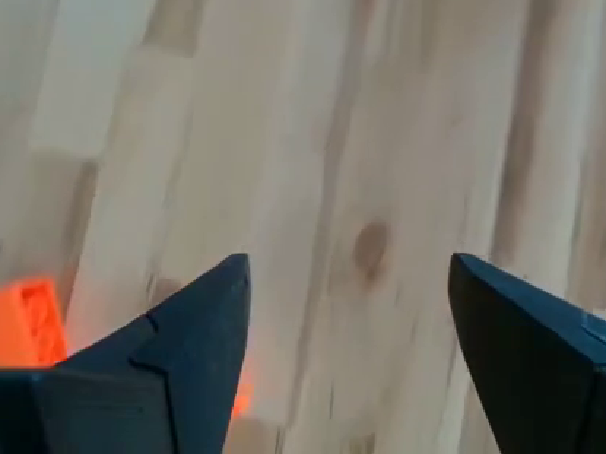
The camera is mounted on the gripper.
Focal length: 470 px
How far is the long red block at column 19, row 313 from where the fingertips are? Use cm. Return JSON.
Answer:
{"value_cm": 19.2}
